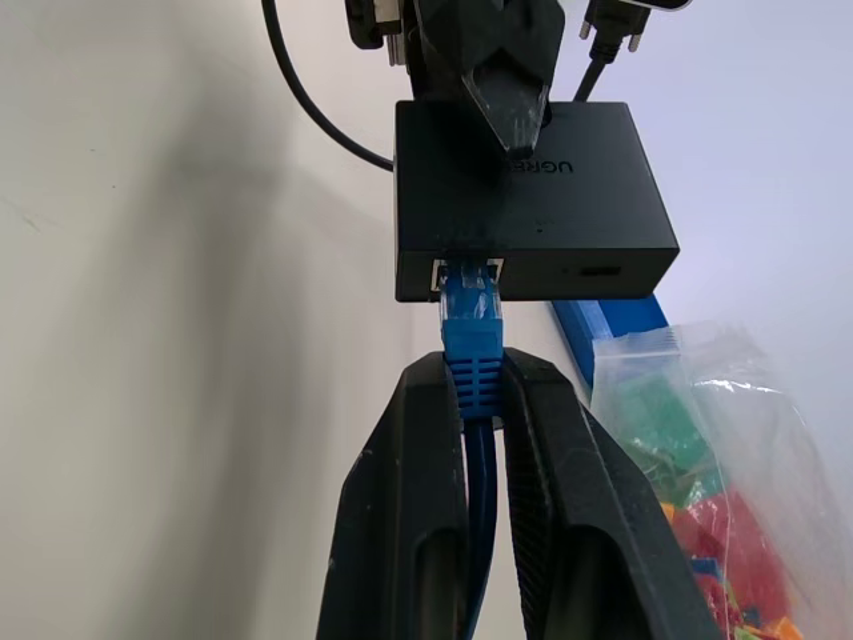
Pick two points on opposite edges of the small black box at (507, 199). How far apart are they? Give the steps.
True size: about 5.9 cm
Endpoints: (396, 201), (660, 198)
Apparent size = sqrt((660 - 396)^2 + (201 - 198)^2) = 264 px
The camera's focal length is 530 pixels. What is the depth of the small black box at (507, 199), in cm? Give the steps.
Depth = focal length * true size / apparent size = 530 * 5.9 / 264 = 11.8 cm
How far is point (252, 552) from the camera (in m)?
0.134
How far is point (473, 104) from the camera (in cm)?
10.9
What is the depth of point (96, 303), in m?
0.131
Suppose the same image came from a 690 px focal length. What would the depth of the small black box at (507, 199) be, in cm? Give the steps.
Depth = focal length * true size / apparent size = 690 * 5.9 / 264 = 15.4 cm
